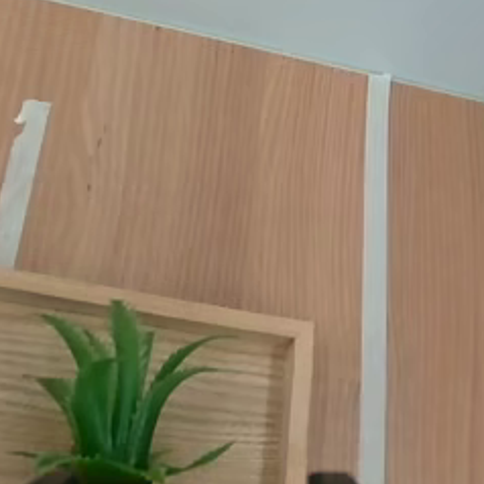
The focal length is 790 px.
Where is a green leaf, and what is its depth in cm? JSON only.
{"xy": [127, 336], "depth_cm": 25.5}
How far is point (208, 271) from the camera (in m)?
0.348
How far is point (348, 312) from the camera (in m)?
0.359
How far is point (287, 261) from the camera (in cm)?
36.0
